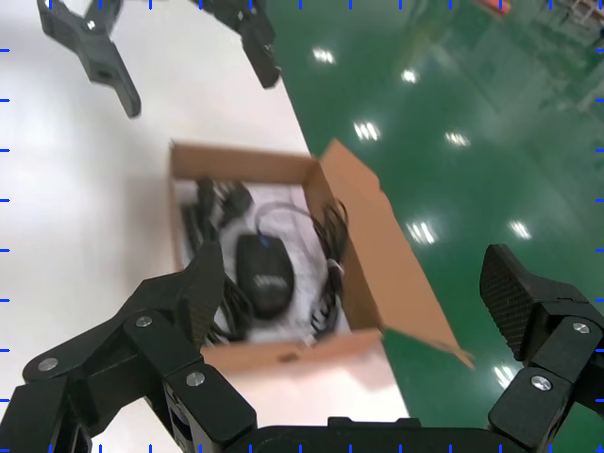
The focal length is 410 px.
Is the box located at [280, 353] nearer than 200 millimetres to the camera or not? no
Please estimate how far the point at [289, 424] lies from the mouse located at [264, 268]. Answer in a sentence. As the crow flies, the point at [289, 424] to the mouse located at [264, 268] is 138 millimetres.
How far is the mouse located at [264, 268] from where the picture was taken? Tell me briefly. The depth of the mouse located at [264, 268] is 394 millimetres.
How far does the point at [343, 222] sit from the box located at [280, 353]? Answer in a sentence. As the crow flies, the box located at [280, 353] to the point at [343, 222] is 163 millimetres.
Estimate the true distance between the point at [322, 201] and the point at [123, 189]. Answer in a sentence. The real-world distance between the point at [322, 201] and the point at [123, 189] is approximately 213 millimetres.
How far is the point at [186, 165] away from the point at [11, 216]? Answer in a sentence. Measured in 3D, the distance from the point at [186, 165] to the point at [11, 216] is 162 millimetres.
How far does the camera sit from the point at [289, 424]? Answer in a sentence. Along the camera's viewing axis, the point at [289, 424] is 345 millimetres out.
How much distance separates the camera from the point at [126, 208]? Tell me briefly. The point at [126, 208] sits 432 millimetres from the camera.
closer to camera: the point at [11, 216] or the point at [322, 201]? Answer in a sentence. Looking at the point at [11, 216] and the point at [322, 201], what sits nearer the lens is the point at [11, 216].
